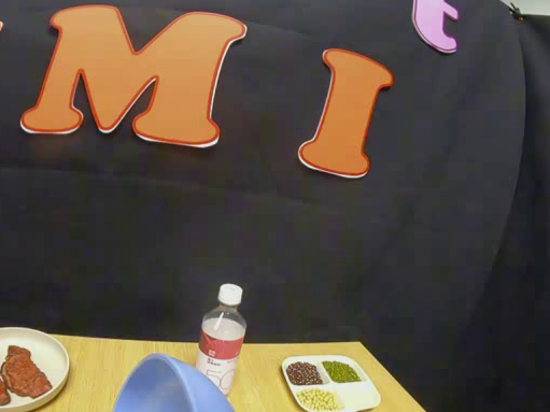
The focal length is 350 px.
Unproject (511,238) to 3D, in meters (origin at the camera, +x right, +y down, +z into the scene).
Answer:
(0.596, 0.047, 0.742)

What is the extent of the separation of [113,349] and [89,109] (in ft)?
1.502

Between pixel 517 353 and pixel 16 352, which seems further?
pixel 517 353

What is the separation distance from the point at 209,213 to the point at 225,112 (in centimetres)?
20.4

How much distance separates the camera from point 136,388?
184 millimetres

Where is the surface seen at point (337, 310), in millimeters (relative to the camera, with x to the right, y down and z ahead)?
(137, 248, 711)

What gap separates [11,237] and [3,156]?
0.552 ft

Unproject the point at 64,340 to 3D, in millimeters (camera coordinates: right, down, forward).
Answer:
(-341, 232, 453)

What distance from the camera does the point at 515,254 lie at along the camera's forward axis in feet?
2.383

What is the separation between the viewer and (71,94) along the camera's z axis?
1.632 ft

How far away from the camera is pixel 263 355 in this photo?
0.547 metres

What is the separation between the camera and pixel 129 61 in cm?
51.8

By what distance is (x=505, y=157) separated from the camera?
746 mm

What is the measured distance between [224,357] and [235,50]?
1.856ft

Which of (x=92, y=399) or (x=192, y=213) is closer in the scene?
(x=92, y=399)

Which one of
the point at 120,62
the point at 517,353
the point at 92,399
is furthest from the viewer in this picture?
the point at 517,353

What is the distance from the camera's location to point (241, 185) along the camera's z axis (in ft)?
2.005

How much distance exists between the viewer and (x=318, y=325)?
0.703 meters

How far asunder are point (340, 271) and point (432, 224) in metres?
0.251

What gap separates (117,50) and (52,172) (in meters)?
0.267

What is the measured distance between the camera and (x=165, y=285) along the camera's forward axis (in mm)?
593

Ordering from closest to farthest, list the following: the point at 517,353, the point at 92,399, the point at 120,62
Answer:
the point at 92,399, the point at 120,62, the point at 517,353

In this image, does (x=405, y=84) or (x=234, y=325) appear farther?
(x=405, y=84)
